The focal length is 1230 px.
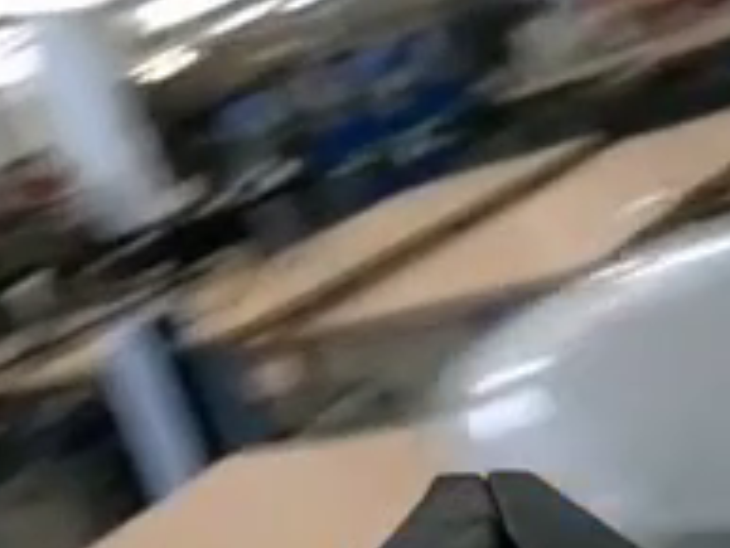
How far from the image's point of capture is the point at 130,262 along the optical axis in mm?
4110

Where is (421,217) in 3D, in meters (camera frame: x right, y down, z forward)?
(0.151, -0.148, 3.267)

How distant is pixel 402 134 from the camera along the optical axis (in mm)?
5092

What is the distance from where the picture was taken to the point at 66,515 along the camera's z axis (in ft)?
11.66

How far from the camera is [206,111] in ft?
15.96

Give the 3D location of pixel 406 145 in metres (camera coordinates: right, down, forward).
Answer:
(0.172, -0.525, 5.074)

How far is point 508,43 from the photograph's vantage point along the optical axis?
5.32 m

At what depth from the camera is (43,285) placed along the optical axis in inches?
154.21

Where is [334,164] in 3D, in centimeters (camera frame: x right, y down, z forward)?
(-11.9, -43.4, 492.2)

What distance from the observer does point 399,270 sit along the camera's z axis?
2815 mm

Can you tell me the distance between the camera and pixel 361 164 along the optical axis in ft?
16.25

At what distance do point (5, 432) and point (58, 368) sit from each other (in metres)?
0.69

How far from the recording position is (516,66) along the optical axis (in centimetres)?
522.5
